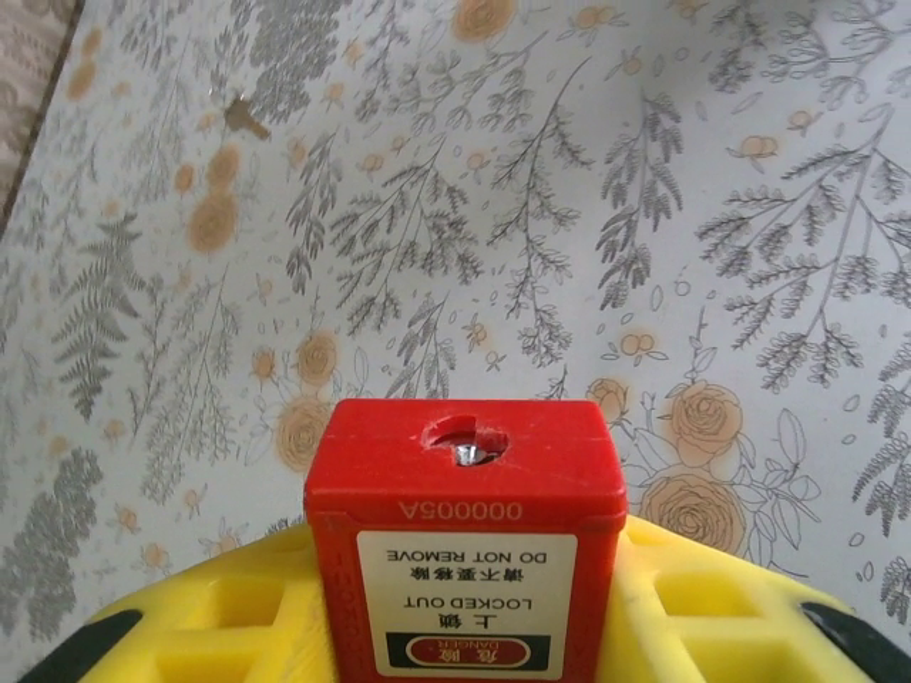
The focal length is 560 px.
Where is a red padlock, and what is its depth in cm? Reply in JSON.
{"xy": [466, 518], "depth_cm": 6.4}
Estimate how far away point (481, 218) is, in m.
0.286
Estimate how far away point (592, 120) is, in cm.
27.3
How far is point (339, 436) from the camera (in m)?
0.072
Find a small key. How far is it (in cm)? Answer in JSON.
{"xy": [238, 117], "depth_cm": 39.1}
